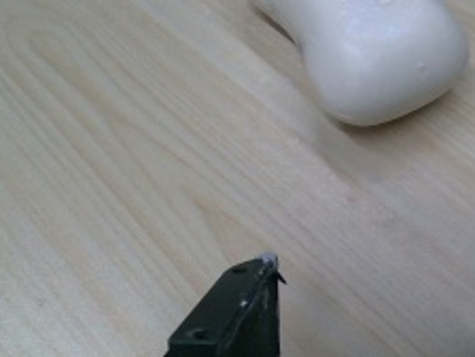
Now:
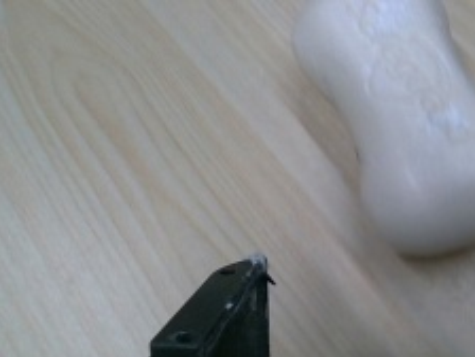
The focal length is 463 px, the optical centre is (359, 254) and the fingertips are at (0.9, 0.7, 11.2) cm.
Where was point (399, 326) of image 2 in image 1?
[360, 197]
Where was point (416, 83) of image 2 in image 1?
out of view
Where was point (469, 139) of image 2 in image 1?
[396, 1]
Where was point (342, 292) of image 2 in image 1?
[301, 176]
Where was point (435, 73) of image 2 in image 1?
out of view
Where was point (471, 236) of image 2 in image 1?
[415, 97]
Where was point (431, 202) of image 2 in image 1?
[371, 64]
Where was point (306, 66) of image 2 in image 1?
out of view
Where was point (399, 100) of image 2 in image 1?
out of view
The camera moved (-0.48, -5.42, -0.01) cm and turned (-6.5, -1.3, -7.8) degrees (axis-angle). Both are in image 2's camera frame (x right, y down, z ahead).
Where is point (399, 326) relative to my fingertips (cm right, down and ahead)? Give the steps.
In image 1: (360, 197)
Lens distortion: small
With the camera's turn undone = (360, 197) rotated by (6.5, 1.3, 7.8) degrees = (382, 144)
Parallax in y = 144 − 326 = -182 px
Pixels from centre = 144 − 254 = -110 px
Depth = (focal length × move down − pixels from centre × move ahead) ÷ parallax = (463 × (-5.42) − (-110) × (-0.01)) ÷ (-182) = (-2509.46 − 1.1) ÷ (-182) = -2510.56 ÷ (-182) = 13.8 cm
Right of the camera = (x − centre x) × depth ÷ focal length = (399 − 359) × 13.8 ÷ 463 = 1.2 cm
Down from the camera = (y − centre y) × depth ÷ focal length = (326 − 254) × 13.8 ÷ 463 = 2.1 cm
Offset = (right, down, depth) − fingertips = (1.2, 2.1, 13.8) − (0.9, 0.7, 11.2) = (0.3, 1.4, 2.6) cm
Would closing now pinch that exact spot? no
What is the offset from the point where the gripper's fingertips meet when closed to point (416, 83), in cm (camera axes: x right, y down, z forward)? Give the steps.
In image 1: out of view, so can't triangulate
Depth by eye ≈ 12.8 cm
Right of the camera = (x − centre x) × depth ÷ focal length = (416 − 359) × 12.8 ÷ 463 = 1.6 cm
Down from the camera = (y − centre y) × depth ÷ focal length = (83 − 254) × 12.8 ÷ 463 = -4.7 cm
Offset = (right, down, depth) − fingertips = (1.6, -4.7, 12.8) − (0.9, 0.7, 11.2) = (0.7, -5.4, 1.6) cm
Would closing now pinch that exact spot? no
